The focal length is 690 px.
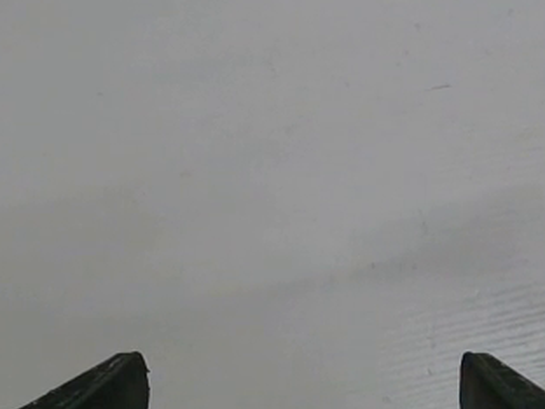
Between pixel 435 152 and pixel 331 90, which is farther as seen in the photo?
pixel 331 90

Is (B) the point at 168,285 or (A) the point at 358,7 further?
(A) the point at 358,7

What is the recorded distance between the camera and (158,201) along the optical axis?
1.242 ft

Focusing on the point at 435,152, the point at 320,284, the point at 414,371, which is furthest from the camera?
the point at 435,152

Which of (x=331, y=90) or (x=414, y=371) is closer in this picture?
(x=414, y=371)

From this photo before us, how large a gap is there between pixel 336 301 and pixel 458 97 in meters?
0.138

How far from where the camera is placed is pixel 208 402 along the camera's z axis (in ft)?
1.064

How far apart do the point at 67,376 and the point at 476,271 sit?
0.211 m

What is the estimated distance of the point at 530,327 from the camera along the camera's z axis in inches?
12.60

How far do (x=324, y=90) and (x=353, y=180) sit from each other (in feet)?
0.200

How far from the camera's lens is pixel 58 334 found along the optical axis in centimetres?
35.1

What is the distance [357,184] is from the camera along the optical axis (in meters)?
0.368

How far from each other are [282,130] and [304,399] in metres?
0.151

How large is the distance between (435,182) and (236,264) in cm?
11.4

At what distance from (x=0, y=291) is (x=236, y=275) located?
125mm

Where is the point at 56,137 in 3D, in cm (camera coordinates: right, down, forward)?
(-12.2, -3.7, 40.6)

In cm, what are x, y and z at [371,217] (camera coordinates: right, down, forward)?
(5.2, 0.7, 35.8)

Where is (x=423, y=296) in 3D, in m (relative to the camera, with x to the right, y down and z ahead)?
(0.076, 0.046, 0.335)

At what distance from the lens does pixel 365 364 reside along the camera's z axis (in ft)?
1.059

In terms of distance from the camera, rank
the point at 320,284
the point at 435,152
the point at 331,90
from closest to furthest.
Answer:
1. the point at 320,284
2. the point at 435,152
3. the point at 331,90

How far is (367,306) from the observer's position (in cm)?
33.6

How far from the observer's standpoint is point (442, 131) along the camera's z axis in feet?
1.234

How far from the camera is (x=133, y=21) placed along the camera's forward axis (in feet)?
1.437
